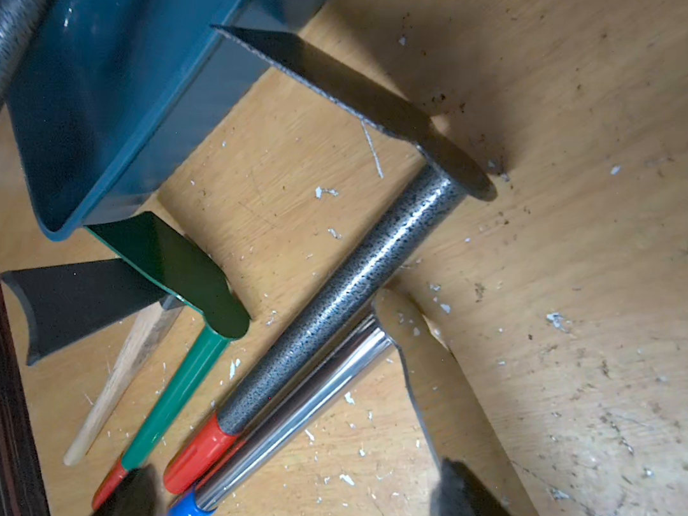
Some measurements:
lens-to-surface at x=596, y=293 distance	183 mm
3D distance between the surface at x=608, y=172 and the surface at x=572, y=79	36 mm
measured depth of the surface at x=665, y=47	162 mm
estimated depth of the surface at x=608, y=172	175 mm
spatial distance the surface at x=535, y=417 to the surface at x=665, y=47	140 mm
